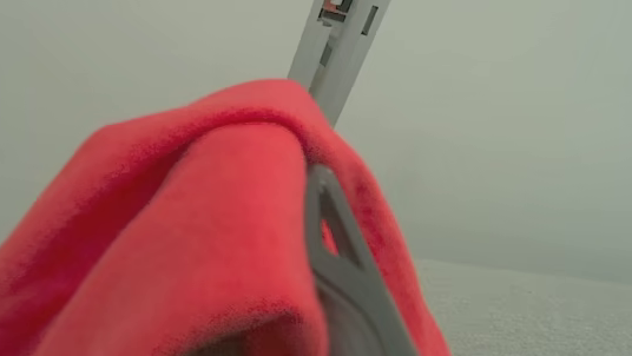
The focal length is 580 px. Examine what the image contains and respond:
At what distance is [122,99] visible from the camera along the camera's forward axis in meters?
0.626

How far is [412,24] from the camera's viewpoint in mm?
664

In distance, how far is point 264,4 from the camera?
0.610m

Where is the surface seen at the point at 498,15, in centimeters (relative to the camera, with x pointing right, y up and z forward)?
(21.1, 18.8, 68.3)

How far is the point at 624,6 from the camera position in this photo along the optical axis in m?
0.711

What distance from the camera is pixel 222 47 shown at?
2.048ft

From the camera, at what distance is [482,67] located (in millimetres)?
718

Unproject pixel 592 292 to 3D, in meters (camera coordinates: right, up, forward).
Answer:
(0.245, -0.102, 0.549)

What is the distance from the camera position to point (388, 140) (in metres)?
0.747

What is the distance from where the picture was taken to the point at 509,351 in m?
0.433

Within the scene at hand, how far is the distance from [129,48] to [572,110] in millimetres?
566

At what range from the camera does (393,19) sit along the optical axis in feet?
2.150

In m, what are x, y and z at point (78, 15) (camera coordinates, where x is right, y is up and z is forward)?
(-0.243, 0.165, 0.565)

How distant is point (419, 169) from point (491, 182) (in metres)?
0.112

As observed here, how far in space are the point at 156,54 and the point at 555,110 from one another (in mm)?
513
